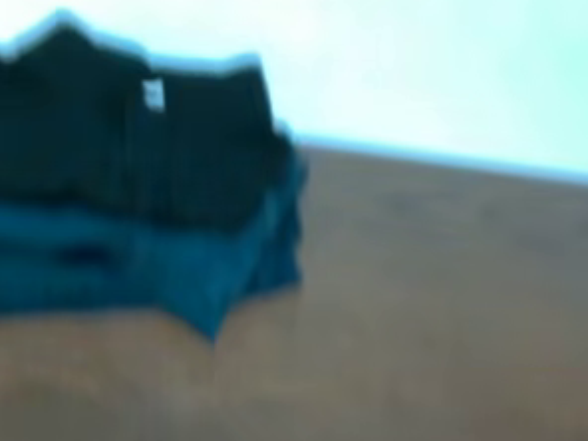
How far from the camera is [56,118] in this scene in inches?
16.90

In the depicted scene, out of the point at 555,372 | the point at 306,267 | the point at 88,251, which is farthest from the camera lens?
the point at 306,267

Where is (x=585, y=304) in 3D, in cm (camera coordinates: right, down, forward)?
(24.8, 7.2, 52.8)

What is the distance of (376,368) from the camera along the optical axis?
43.4cm

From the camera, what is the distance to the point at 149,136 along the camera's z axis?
0.454 m

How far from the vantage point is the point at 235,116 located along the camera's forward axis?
0.479 metres

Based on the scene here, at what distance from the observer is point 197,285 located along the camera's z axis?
419 millimetres

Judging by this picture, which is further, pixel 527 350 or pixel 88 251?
pixel 527 350

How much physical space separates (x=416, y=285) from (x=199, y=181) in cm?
19.5

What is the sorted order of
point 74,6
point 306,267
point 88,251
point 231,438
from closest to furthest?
point 231,438
point 88,251
point 306,267
point 74,6

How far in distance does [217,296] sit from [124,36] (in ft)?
1.027

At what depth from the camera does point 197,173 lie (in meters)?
0.437

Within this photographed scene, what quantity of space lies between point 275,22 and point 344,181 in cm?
16.0

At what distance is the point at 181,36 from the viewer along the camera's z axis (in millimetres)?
619

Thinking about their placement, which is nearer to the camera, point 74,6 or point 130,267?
point 130,267

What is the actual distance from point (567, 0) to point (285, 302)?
0.398 metres

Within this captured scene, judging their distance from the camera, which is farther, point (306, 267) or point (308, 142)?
point (308, 142)

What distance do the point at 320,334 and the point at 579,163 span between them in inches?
16.18

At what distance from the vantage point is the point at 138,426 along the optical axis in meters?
0.372

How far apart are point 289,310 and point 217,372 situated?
0.255 feet

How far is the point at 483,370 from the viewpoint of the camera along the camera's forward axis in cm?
44.7

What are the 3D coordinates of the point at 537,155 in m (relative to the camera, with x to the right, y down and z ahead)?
(0.266, -0.070, 0.690)

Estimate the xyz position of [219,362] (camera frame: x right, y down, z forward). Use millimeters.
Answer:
(-48, 92, 420)
